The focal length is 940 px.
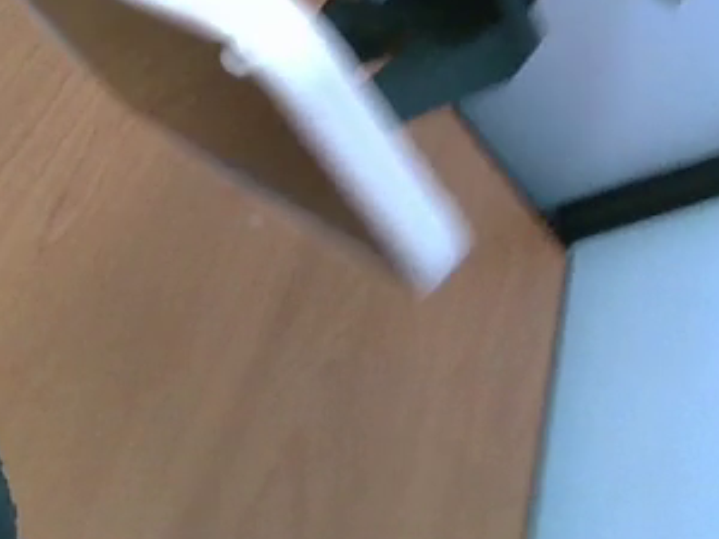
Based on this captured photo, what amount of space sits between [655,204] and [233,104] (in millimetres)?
697

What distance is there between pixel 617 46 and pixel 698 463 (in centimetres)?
31.8

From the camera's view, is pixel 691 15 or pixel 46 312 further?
pixel 691 15

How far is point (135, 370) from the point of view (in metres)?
0.430

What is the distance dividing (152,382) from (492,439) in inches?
10.95

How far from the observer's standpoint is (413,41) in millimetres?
237

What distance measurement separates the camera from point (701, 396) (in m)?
0.658

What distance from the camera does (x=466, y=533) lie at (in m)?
0.588

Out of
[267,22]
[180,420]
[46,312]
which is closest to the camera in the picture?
[267,22]

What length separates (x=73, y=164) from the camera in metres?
0.428

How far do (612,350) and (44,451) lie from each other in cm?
47.6

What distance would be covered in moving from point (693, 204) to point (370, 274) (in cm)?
35.2

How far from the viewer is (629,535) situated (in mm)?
624

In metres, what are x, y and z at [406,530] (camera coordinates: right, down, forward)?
(0.026, 0.144, 0.545)

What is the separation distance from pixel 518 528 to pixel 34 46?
1.394ft

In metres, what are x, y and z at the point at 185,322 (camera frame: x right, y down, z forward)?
(-0.083, 0.024, 0.459)

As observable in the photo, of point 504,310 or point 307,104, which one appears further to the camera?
point 504,310

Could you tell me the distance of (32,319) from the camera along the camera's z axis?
39.5 centimetres

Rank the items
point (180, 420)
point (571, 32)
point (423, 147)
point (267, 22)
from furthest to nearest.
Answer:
point (571, 32)
point (423, 147)
point (180, 420)
point (267, 22)

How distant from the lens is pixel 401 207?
161 mm

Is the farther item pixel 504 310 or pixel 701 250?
pixel 701 250

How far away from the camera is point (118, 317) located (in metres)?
0.429

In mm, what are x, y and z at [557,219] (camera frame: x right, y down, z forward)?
(183, -48, 866)
